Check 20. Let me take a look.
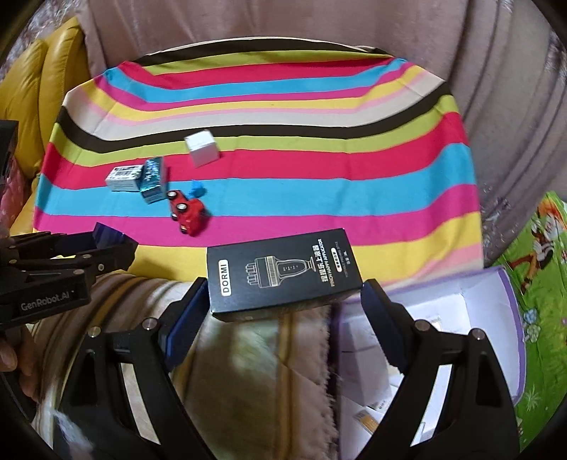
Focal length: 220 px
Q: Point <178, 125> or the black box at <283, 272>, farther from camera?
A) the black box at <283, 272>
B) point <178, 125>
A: B)
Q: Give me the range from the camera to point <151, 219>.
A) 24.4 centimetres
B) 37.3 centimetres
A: A)
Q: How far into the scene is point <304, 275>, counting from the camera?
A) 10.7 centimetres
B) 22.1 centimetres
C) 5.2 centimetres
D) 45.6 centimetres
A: A)
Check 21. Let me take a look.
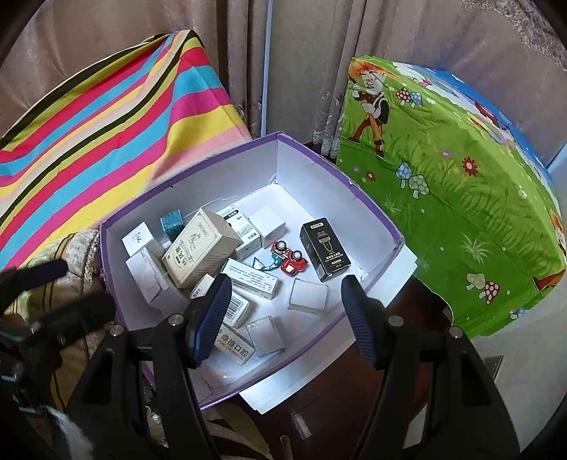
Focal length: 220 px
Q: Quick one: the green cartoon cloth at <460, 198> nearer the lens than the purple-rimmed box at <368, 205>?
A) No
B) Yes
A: A)
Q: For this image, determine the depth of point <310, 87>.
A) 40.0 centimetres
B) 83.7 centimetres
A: B)
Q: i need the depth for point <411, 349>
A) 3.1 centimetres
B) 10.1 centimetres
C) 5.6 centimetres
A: C)
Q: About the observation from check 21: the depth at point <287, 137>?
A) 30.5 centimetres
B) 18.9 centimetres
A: A)
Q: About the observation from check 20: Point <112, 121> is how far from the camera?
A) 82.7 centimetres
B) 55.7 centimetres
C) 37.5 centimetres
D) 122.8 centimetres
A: C)
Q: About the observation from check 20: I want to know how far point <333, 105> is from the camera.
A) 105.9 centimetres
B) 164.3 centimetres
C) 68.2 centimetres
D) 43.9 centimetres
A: D)
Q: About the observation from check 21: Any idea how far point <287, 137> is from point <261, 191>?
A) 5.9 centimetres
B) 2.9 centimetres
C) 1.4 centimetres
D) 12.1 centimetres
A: D)
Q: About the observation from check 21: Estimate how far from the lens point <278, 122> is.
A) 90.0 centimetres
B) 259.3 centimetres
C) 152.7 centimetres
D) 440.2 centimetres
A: A)
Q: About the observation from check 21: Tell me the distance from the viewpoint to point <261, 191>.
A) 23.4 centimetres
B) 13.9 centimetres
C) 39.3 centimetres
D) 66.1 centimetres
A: C)
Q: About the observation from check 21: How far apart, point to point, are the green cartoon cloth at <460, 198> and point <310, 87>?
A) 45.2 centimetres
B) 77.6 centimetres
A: B)
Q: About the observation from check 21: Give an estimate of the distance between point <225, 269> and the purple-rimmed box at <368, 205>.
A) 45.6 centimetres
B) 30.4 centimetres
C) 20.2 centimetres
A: C)
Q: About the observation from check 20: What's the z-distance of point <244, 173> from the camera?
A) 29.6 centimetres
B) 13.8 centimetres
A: A)
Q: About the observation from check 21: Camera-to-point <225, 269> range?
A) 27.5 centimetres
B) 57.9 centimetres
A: A)
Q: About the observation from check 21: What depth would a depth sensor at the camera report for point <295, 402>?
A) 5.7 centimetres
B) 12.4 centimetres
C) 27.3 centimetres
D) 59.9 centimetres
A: D)
